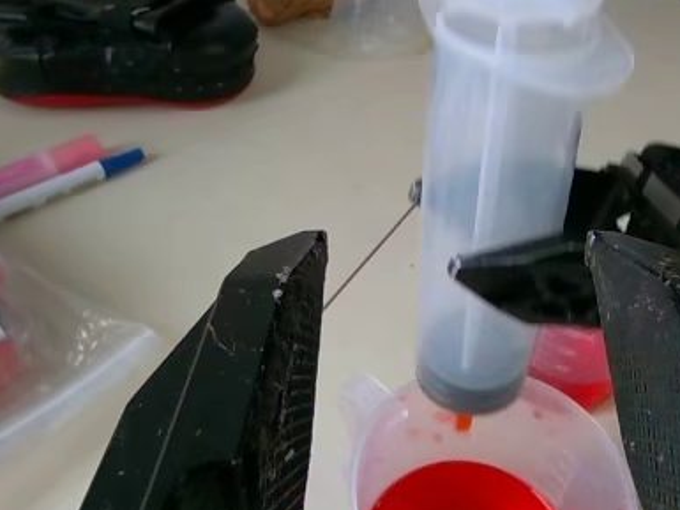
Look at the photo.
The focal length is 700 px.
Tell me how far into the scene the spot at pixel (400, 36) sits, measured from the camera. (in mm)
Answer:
634 millimetres
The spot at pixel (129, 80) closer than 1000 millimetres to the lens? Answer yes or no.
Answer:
Yes
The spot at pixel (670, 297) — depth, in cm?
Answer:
7.5 centimetres
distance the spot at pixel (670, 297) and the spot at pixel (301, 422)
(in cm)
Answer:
4.4 centimetres
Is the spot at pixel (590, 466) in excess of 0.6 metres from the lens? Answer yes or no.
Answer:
No
